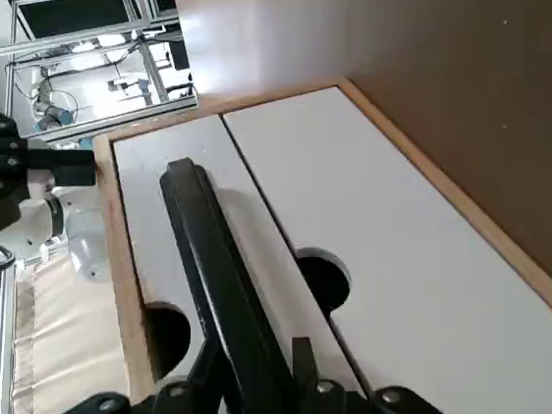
Less than 10 centimetres from the camera: is that where point (9, 178) is?
1. Yes 2. No
2.

From where this photo was taken, how far away is point (181, 123)?
1. 4.2 centimetres 2. 28.9 centimetres 3. 8.0 centimetres 4. 15.2 centimetres
2.

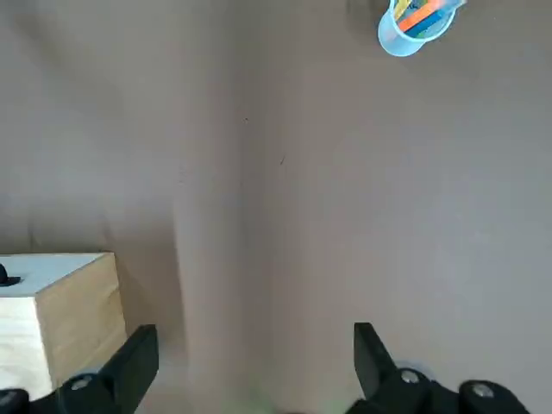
Less than 30 centimetres from the camera: is that where point (494, 16) is?
1. Yes 2. No
2.

From where this photo was taken, how far away is point (116, 87)?
1. 123.2 centimetres 2. 246.6 centimetres 3. 30.7 centimetres 4. 61.5 centimetres
4.

